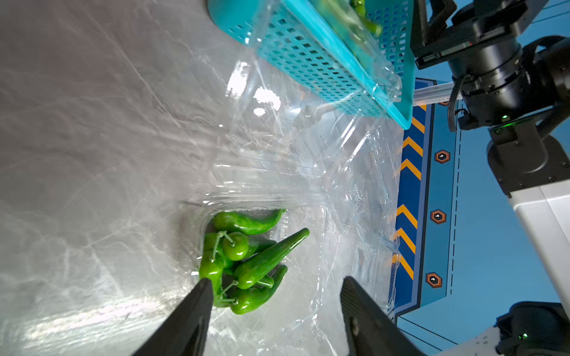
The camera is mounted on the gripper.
[request] What movement along the gripper's own three axes takes its tips to the curved small green pepper at pixel x=250, y=298? Reply in plain English.
[reply] 2.7 centimetres to the left, 9.4 centimetres down and 5.6 centimetres forward, relative to the hand.
[request] Give the along-axis distance from the fingertip plane to the teal perforated plastic basket at pixel x=303, y=47. Reply in plain English.
[reply] Around 14.5 centimetres forward.
[request] In image terms, is the teal perforated plastic basket at pixel x=303, y=47 left of the end effector? Answer yes or no.
[reply] no
